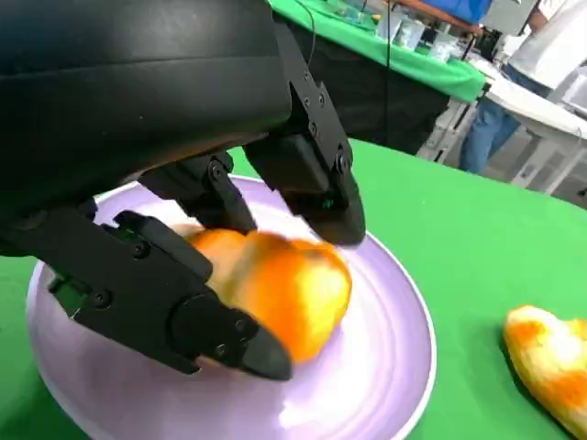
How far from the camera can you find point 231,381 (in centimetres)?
16.1

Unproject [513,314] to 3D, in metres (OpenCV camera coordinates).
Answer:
(0.142, 0.062, 0.236)

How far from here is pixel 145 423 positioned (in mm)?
136

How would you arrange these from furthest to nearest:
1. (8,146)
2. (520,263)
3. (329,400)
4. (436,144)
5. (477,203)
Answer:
(436,144)
(477,203)
(520,263)
(329,400)
(8,146)

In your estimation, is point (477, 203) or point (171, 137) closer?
point (171, 137)

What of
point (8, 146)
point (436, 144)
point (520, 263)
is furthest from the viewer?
point (436, 144)

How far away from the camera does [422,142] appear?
0.96 metres

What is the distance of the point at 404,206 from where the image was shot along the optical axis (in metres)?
0.37

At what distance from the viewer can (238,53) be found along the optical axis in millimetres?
76

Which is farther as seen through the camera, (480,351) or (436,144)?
(436,144)

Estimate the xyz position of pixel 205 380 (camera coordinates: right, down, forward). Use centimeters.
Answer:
(-4.1, 7.0, 15.8)

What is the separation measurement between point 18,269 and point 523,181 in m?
1.33

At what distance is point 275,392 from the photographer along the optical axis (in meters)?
0.16

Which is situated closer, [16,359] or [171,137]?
[171,137]

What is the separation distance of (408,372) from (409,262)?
0.397 ft

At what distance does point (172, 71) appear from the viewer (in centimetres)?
6.5

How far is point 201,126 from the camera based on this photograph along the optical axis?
70 mm

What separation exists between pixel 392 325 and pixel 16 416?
17.6cm

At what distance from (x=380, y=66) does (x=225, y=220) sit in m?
0.80

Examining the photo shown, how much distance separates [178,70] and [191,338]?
67 millimetres

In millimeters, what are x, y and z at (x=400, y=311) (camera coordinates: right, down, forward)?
(61, 54, 215)

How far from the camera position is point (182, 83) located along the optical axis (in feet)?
0.22

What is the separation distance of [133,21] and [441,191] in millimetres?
426
